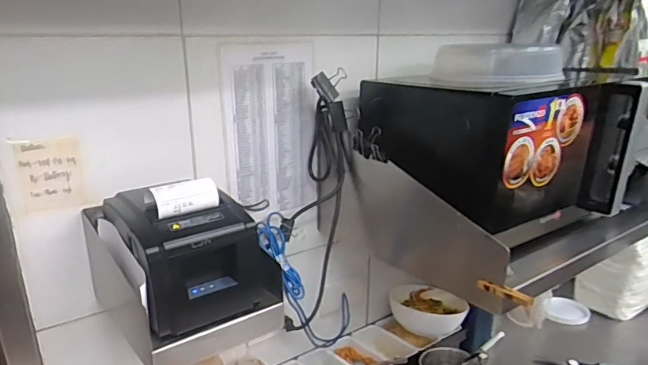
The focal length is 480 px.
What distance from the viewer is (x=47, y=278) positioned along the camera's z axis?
2.128 ft

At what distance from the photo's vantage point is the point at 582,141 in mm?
900

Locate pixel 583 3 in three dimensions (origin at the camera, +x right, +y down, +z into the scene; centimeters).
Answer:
(52.7, -36.3, 108.0)

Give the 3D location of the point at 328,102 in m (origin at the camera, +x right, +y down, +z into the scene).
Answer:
(0.004, -0.137, 0.853)

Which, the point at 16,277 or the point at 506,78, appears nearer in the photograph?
the point at 16,277

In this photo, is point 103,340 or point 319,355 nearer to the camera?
point 103,340

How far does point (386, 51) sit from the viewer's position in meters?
1.33

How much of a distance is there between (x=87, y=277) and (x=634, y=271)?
48.90 inches

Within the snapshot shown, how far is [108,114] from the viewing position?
0.67 m

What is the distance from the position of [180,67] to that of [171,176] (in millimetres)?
166

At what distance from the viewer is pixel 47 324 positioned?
25.91 inches

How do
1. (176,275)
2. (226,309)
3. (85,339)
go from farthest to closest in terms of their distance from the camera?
(85,339)
(226,309)
(176,275)

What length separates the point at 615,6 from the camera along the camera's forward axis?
1.06 meters

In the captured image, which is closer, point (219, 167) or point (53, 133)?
point (53, 133)

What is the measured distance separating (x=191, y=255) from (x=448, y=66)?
613mm

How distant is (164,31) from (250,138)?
220mm

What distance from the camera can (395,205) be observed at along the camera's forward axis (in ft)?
2.68

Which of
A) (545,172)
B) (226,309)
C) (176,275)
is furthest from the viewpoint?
(545,172)

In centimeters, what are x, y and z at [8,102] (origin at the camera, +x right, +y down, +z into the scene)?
(-40.4, -10.1, 58.6)

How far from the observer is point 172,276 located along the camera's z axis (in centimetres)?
51.5

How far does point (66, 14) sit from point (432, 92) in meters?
0.64

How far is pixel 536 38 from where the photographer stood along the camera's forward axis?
1151mm

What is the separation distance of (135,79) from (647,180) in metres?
0.92
